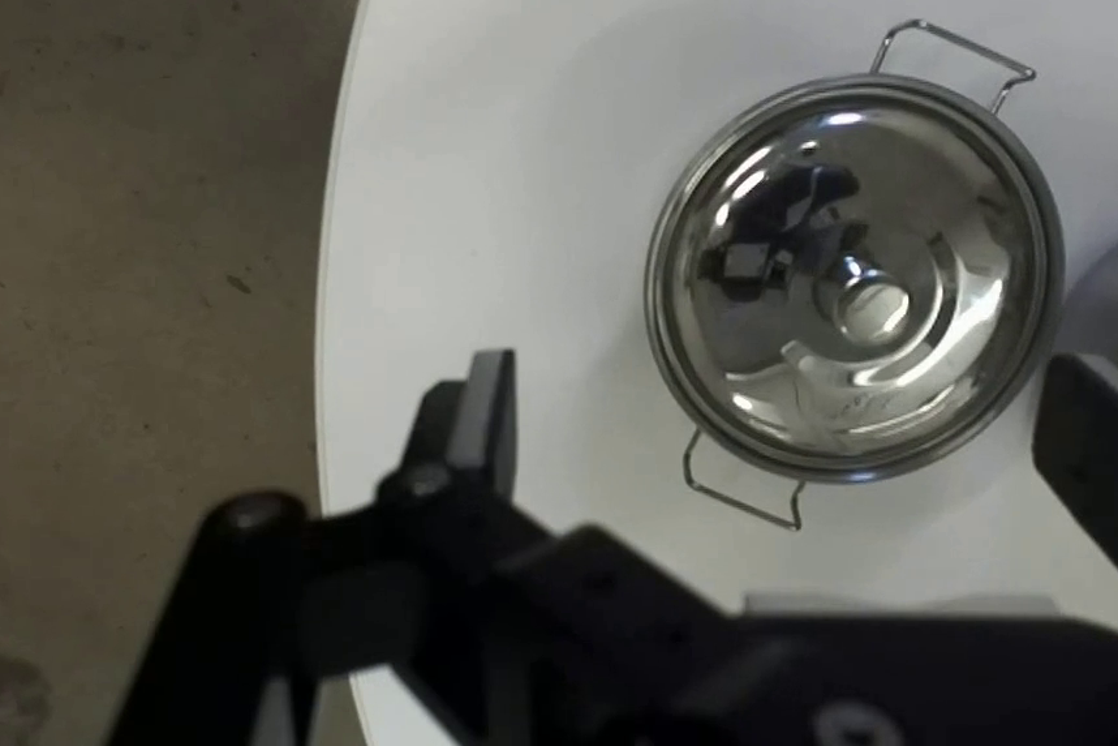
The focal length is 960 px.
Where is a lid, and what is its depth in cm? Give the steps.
Pixel: (748, 342)
Endpoints: (645, 279), (1062, 279)
Span in pixels = 1062 - 645 = 417 px
True span: about 9.5 cm
Distance from the camera = focal length * true span / span in pixels = 960 * 9.5 / 417 = 21.9 cm
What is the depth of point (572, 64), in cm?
26.3
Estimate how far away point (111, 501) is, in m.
1.115
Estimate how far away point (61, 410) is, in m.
1.091
